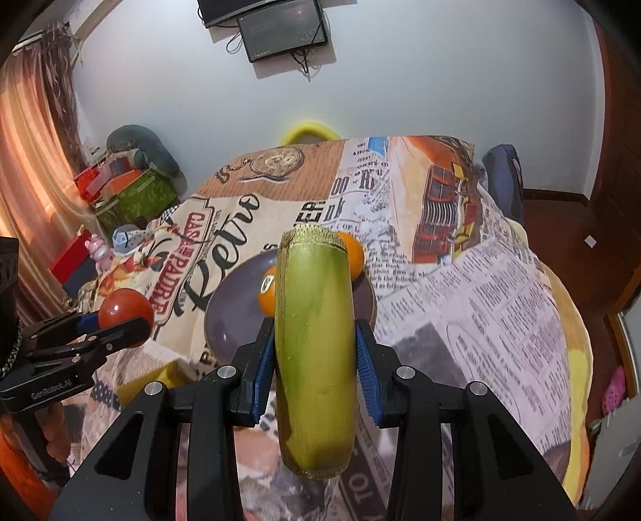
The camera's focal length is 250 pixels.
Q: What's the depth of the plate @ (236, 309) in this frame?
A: About 28.6 cm
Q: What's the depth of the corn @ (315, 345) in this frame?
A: About 9.2 cm
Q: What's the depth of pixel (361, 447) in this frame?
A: About 16.1 cm
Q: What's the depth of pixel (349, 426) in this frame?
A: About 8.6 cm
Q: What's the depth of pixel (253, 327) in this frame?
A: About 26.9 cm
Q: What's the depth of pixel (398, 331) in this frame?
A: About 23.2 cm
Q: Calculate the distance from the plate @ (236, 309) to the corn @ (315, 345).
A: About 21.6 cm
